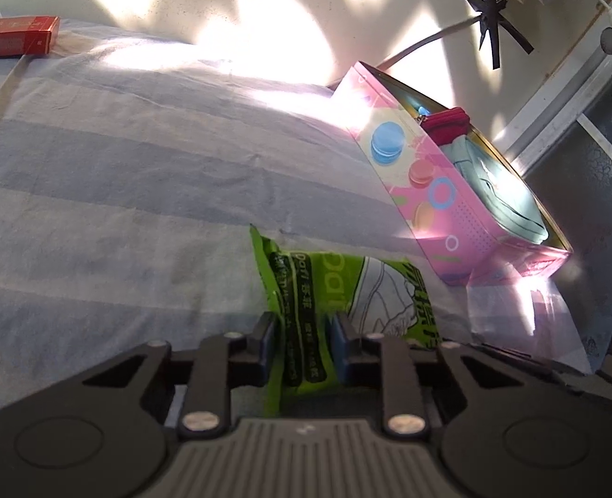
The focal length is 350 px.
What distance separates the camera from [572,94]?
1.686ft

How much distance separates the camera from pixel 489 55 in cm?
47.4

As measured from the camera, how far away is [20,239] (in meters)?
0.125

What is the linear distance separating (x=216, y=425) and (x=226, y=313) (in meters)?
0.108

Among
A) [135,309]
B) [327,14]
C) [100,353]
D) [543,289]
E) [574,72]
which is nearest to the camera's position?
[100,353]

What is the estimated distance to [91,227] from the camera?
153 mm

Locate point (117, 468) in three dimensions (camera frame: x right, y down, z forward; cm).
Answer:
(-3.1, 3.7, 4.4)

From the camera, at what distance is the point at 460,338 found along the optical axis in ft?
0.801

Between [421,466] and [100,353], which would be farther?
[100,353]

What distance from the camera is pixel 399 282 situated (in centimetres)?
19.0

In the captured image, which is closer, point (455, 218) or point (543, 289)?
point (455, 218)

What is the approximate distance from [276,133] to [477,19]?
40.2 centimetres

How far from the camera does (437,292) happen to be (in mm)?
267

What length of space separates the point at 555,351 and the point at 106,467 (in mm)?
444

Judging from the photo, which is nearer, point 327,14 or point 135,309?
point 135,309

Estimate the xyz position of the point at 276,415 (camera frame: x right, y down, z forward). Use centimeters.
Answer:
(-1.2, 7.0, 13.5)

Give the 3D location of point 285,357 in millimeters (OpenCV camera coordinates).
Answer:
(-8, 45, 141)

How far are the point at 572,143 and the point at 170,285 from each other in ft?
2.490

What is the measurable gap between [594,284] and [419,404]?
678 mm

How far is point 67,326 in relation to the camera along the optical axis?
119mm

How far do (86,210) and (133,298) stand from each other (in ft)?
0.187

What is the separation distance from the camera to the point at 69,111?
7.40 inches

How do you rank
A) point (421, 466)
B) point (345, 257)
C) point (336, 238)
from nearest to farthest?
point (421, 466) < point (345, 257) < point (336, 238)
